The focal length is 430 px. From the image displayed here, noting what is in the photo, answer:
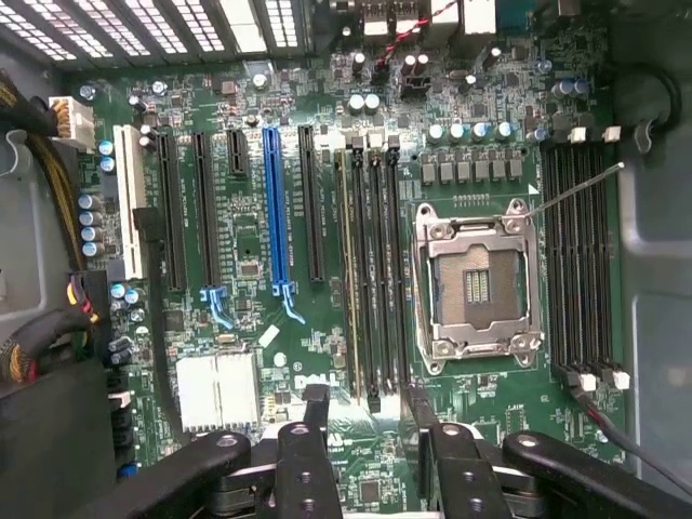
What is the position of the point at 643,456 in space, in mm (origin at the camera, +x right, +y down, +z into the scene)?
(176, 113, 248)

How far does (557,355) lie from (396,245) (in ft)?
0.387

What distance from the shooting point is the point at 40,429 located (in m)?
0.179

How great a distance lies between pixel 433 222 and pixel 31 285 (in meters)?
0.218

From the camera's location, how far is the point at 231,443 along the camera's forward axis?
0.313 feet

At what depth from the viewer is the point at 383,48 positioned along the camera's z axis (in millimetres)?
250

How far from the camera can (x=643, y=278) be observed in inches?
9.65

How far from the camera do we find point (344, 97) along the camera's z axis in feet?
0.826

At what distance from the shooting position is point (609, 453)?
26.5 cm

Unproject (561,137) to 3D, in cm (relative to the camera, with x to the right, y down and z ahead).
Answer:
(12.2, -7.1, 23.7)

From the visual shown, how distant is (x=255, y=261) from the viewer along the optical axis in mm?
253

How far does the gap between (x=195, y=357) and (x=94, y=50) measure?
17.7 cm

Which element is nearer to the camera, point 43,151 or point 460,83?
point 43,151

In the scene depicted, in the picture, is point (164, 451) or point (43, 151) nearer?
point (43, 151)

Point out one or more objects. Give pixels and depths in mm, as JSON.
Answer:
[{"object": "socket", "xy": [477, 282], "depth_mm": 255}, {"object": "ram", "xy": [351, 280], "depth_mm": 251}]

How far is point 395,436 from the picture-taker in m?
0.258

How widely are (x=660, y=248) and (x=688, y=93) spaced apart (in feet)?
0.262

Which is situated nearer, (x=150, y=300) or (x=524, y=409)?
(x=150, y=300)
